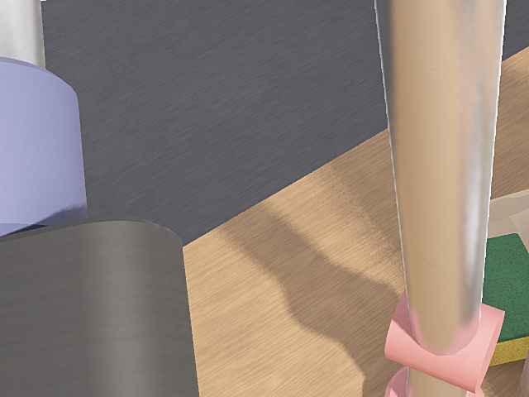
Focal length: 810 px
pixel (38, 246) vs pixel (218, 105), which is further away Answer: That would be pixel (218, 105).
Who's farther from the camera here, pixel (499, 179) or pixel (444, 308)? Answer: Pixel (499, 179) sits farther back.
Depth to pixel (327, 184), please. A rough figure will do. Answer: 0.83 m, roughly.
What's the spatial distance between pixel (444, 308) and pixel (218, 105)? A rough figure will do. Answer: Around 1.80 m.
